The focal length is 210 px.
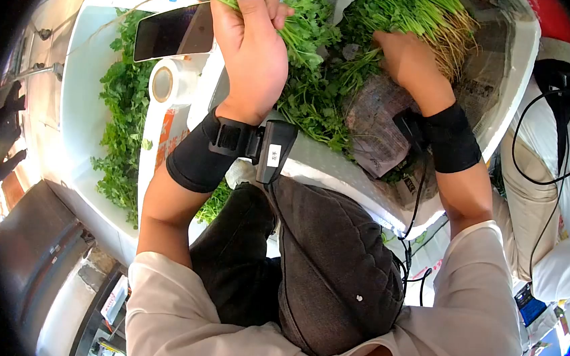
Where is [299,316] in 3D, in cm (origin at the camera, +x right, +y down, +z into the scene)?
(1.1, 12.8, 16.0)

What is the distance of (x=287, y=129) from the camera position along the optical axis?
20.8 centimetres

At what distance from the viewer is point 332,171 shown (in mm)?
305

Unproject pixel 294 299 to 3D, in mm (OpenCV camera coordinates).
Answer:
(7, 114, 170)

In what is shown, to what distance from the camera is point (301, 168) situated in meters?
0.276

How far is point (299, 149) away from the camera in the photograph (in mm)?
322

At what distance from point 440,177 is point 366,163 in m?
0.163

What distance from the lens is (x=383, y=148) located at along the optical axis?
0.365 meters

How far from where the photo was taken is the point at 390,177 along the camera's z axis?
0.410 metres

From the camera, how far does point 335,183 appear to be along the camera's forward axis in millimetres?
281

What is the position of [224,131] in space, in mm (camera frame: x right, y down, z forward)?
(-60, -46, 195)

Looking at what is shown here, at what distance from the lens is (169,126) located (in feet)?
0.999

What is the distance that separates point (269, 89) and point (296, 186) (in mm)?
134

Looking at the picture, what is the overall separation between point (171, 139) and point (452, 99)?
44.9cm

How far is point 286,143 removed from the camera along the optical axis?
0.692ft

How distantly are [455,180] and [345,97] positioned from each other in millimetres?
256
